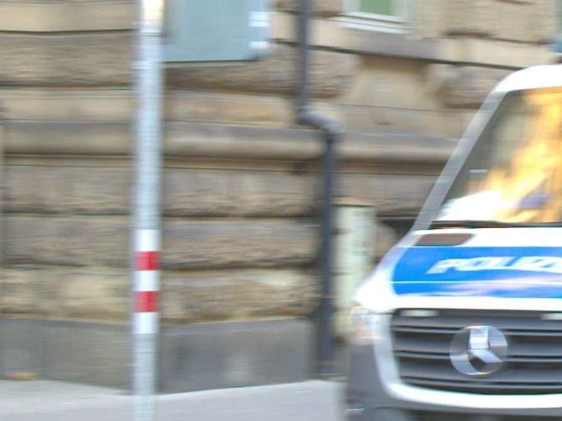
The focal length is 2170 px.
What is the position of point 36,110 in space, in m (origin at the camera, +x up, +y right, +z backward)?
(0.77, -1.89, -16.87)

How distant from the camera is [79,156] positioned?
1663 cm

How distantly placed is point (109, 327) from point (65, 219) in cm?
98

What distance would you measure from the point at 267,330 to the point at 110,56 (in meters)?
2.39

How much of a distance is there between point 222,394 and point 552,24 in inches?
241

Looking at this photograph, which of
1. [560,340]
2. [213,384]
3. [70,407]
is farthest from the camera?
[213,384]

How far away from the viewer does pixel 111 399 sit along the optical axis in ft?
50.9

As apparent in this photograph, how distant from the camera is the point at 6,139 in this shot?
54.5 ft

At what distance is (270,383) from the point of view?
656 inches

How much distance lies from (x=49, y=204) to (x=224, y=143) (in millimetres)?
1592

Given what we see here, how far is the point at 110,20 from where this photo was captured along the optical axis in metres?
16.6

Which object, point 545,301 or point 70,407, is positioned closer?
point 545,301

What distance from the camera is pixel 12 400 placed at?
15.2 m

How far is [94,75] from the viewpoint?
16599mm

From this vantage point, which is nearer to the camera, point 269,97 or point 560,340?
point 560,340

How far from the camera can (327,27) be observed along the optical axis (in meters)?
17.4

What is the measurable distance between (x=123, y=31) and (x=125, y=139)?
2.87 ft

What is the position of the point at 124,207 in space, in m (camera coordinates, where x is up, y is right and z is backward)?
(0.02, -1.17, -16.32)

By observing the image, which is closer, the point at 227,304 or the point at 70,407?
the point at 70,407

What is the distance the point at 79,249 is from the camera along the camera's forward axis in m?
16.5

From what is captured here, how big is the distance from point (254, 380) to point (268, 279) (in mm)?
774

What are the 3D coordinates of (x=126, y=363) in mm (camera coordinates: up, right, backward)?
(-1136, -1151, -16251)

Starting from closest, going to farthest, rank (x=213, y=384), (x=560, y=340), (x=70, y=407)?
(x=560, y=340) < (x=70, y=407) < (x=213, y=384)
